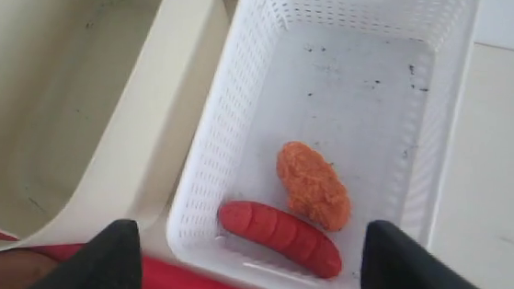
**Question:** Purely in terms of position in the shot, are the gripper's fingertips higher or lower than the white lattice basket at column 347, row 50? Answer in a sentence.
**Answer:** In the shot, the gripper's fingertips appear lower than the white lattice basket at column 347, row 50.

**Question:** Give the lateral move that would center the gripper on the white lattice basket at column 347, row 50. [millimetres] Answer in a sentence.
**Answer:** To line the gripper up with the white lattice basket at column 347, row 50, it needs to move 79 millimetres to the right.

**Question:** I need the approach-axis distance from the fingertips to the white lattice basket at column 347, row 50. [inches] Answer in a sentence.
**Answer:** The approach-axis offset between the TCP and the white lattice basket at column 347, row 50 is 10.3 inches.

